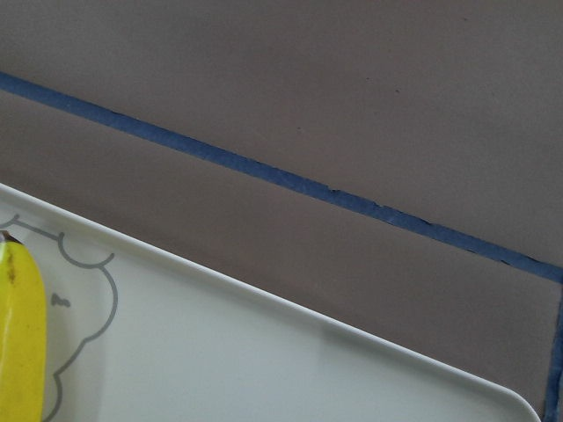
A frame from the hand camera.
* **the spot at (243, 389) camera distance (inches):** 8.7
* **the spot at (164, 269) depth (from camera) (inches):** 8.9
* **the spot at (342, 178) depth (from camera) (inches):** 9.9
* **distance from the spot at (460, 164) to the spot at (342, 178) (inches):** 3.1
* **3D distance between the spot at (243, 389) and the spot at (95, 309) (inches):** 3.5
* **the spot at (376, 357) camera depth (inches):** 9.1
* **camera range to the spot at (460, 164) (inches):** 10.4
